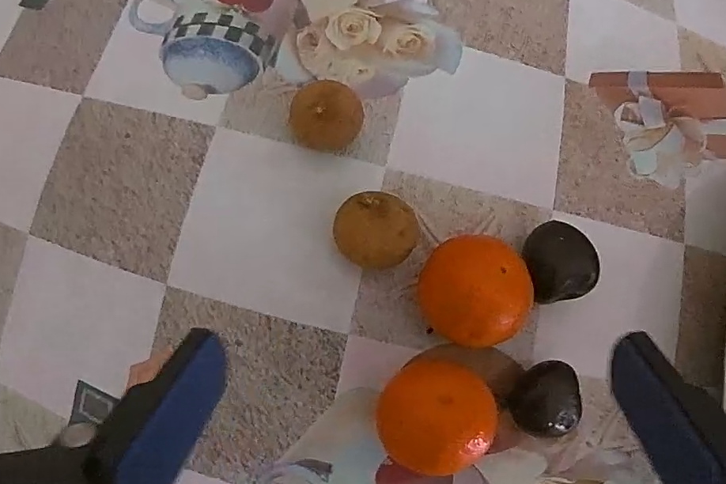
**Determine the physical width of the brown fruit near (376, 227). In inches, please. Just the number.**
1.1

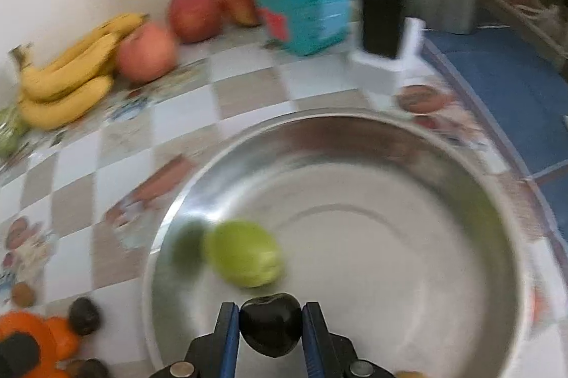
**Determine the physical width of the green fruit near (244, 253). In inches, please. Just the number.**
1.6

